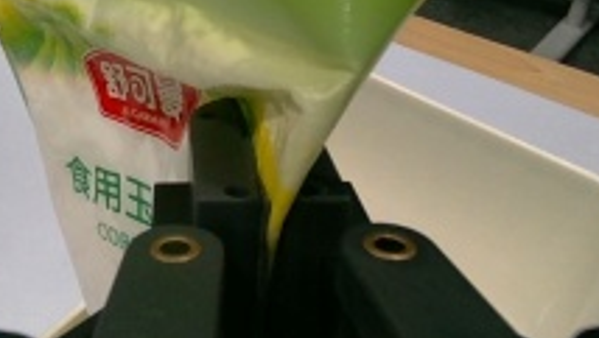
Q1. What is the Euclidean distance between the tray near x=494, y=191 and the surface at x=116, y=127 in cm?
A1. The Euclidean distance from the tray near x=494, y=191 to the surface at x=116, y=127 measures 18.2 centimetres.

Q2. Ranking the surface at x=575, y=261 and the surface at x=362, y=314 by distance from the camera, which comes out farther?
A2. For the surface at x=575, y=261 versus the surface at x=362, y=314, the deeper object is the surface at x=575, y=261.

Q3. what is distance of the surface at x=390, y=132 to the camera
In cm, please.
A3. The camera is separated from the surface at x=390, y=132 by 27.7 centimetres.

